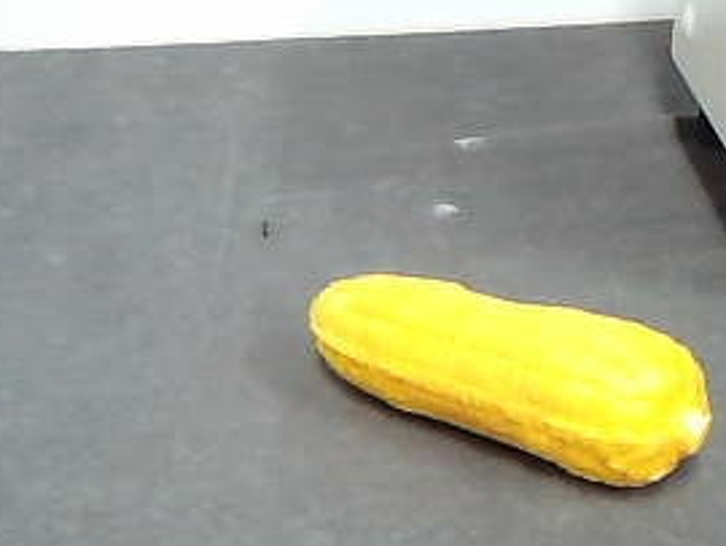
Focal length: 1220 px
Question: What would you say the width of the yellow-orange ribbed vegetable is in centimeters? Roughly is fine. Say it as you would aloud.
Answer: Four centimetres

